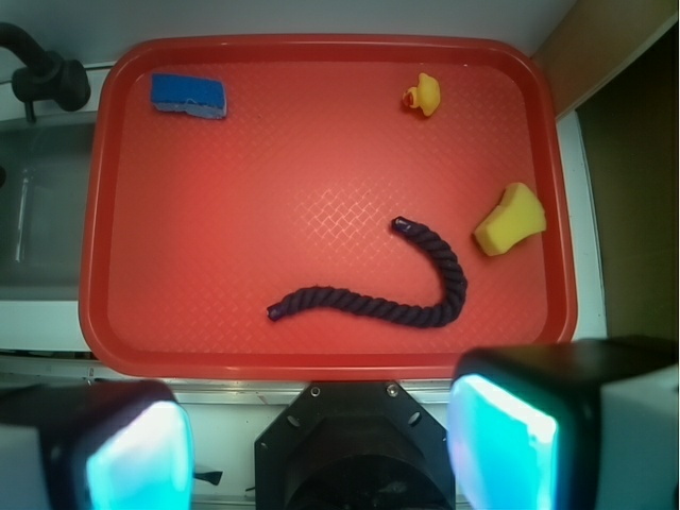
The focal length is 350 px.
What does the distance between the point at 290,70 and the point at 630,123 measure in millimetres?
304

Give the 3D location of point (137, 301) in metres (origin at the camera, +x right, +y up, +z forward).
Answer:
(-0.158, -0.035, 0.293)

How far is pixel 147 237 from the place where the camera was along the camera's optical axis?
29.9cm

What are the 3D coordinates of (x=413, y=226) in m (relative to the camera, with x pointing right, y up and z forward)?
(0.077, 0.028, 0.296)

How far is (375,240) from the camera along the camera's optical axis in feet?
0.991

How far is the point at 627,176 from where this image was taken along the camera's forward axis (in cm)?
28.2

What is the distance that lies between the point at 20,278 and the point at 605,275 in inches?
21.18

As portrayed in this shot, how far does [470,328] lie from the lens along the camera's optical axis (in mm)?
294

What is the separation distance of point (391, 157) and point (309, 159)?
2.87 inches

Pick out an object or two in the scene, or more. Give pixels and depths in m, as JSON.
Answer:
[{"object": "green sponge", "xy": [511, 220], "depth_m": 0.290}]

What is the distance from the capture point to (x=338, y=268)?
299mm

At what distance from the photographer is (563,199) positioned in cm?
29.7

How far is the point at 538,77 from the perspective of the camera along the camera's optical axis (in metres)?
0.316

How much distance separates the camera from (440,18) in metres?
0.306

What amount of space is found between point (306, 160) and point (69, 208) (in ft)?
0.725
